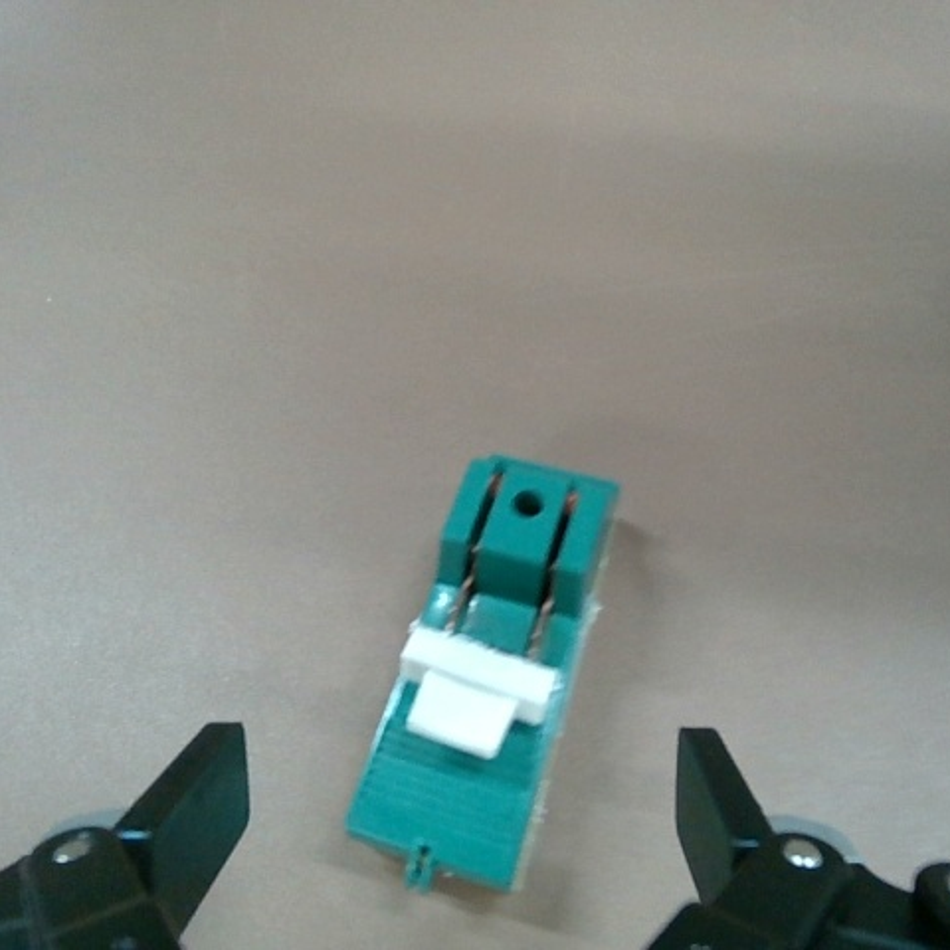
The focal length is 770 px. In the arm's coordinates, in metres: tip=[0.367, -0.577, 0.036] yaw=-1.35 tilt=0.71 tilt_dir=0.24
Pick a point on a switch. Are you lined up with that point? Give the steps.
Switch: at (495, 660)
Going straight down, the gripper lands at: (469, 801)
Offset right in the image: about 0.007 m
Offset up in the image: about 0.030 m
Image right, in the arm's axes = (cos(yaw), sin(yaw)) = (cos(-1.35), sin(-1.35)) = (0.219, -0.976)
Image up, in the arm's axes = (-sin(yaw), cos(yaw)) = (0.976, 0.219)
Move = offset right * image right + offset up * image up = 0.007 * (0.219, -0.976) + 0.030 * (0.976, 0.219) = (0.031, 0.000) m
Target = tip + move = (0.367, -0.577) + (0.031, 0.000) = (0.398, -0.577) m
Length of the move = sqrt(0.031^2 + 0.000^2) = 0.031 m
Lined up (within 0.02 m)? 0.031 >= 0.02, so no
